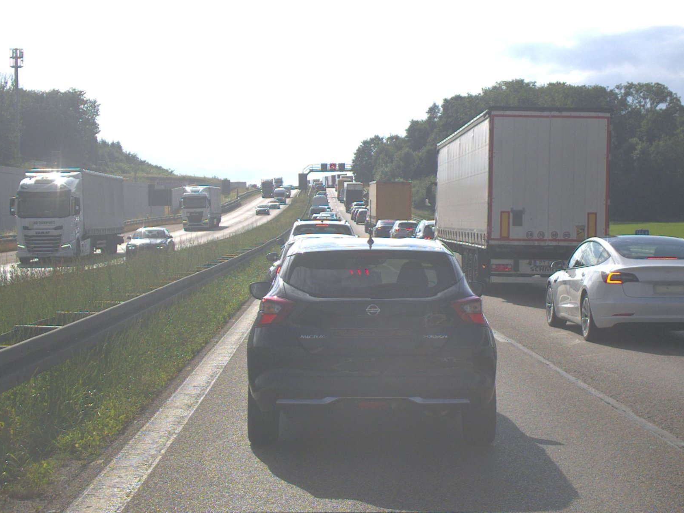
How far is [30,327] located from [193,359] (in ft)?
14.4

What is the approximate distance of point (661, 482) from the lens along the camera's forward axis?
8.96m

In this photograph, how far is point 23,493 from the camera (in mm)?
8400

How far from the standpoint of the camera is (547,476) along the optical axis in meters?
9.17

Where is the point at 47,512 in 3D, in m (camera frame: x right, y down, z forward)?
(-1.61, 1.39, 7.98)

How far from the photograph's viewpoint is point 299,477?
31.0 ft

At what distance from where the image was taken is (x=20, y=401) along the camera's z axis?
9.93 m

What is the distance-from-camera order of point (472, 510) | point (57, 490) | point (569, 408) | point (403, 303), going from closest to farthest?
point (472, 510) < point (57, 490) < point (403, 303) < point (569, 408)

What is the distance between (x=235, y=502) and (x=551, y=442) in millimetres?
3236

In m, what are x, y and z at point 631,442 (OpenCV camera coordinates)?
(2.11, 1.35, 10.69)

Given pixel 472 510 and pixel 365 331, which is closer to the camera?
pixel 472 510

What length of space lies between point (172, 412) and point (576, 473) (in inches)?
163

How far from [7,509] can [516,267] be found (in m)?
23.8

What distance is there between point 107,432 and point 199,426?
0.77 metres

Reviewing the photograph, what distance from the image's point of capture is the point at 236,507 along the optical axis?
8.15 metres

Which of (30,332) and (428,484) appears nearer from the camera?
(428,484)

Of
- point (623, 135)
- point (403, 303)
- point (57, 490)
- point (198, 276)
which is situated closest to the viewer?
point (57, 490)

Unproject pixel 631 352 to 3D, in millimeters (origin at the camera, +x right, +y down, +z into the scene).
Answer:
(3657, 1203, 18509)

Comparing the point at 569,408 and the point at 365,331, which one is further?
the point at 569,408

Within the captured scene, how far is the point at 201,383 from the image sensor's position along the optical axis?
14.4 metres

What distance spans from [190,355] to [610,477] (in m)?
7.95

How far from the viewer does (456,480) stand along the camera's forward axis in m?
8.98

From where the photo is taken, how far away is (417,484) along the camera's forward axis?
8.81m
